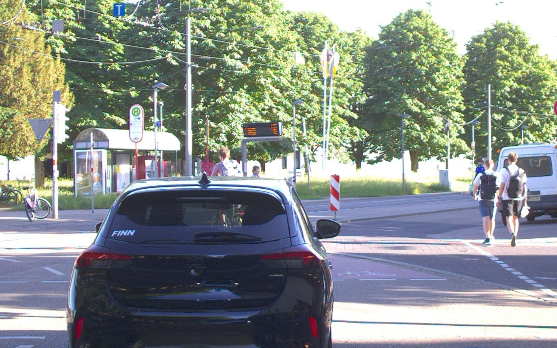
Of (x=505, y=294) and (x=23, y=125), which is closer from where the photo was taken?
(x=505, y=294)

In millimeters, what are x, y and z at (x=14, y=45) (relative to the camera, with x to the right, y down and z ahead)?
(-11095, -5400, 55594)

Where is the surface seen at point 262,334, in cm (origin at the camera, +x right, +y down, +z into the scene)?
(-10, 94, 775)

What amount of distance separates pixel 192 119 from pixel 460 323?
183 feet

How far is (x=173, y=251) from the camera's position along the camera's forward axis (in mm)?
7853

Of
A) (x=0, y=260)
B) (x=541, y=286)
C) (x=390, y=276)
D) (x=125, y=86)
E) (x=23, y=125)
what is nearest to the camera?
(x=541, y=286)

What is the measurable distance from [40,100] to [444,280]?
39422mm

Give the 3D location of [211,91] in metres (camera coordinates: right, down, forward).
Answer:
(-3.42, -4.19, 67.62)

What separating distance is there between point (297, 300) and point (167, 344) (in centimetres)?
82

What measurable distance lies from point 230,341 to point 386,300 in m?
7.42

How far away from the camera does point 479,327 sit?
1270 centimetres

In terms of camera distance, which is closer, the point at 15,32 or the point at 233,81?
the point at 15,32

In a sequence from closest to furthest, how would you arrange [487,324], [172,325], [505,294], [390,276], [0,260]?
1. [172,325]
2. [487,324]
3. [505,294]
4. [390,276]
5. [0,260]

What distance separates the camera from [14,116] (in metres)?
54.0

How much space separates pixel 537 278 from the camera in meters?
18.3

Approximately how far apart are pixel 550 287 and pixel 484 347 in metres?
5.78

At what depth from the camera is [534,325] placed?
506 inches

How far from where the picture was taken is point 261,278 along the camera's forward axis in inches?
308

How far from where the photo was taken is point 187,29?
215 ft

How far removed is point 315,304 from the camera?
7821 mm

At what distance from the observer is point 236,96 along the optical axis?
67904 mm

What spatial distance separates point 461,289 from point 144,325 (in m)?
9.28

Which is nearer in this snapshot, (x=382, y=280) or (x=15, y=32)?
(x=382, y=280)
